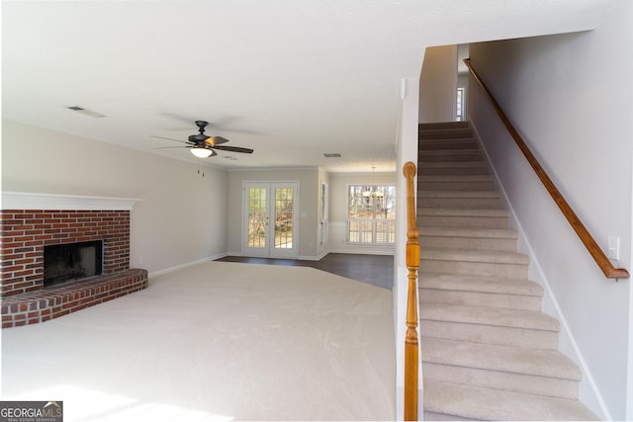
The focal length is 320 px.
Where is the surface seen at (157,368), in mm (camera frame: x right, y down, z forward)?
(-1294, 1282, 2584)

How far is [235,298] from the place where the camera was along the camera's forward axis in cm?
450

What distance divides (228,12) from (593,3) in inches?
71.7

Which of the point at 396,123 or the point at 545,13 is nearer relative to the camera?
the point at 545,13

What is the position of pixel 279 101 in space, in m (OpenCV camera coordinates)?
(-0.36, -1.06, 3.06)

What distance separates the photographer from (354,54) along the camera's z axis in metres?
2.10

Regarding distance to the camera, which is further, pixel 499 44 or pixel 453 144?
pixel 453 144

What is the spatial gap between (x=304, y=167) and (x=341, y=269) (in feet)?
8.94

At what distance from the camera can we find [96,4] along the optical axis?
62.7 inches

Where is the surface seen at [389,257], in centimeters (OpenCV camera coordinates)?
(189, 121, 823)

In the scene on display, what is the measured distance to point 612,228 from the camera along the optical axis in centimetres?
172

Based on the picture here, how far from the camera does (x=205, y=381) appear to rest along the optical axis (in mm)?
2402

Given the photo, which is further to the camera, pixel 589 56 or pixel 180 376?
pixel 180 376

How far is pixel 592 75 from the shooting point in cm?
191

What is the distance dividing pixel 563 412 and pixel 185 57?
3255 mm

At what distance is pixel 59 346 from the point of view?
294cm

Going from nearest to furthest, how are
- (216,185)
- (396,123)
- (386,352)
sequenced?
(386,352)
(396,123)
(216,185)

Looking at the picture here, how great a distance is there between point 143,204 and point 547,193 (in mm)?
5697

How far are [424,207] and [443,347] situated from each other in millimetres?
1769

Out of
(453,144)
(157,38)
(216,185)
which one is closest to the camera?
(157,38)

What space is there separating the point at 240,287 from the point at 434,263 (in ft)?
10.9

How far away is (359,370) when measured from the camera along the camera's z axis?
2.58 m

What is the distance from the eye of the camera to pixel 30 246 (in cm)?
377
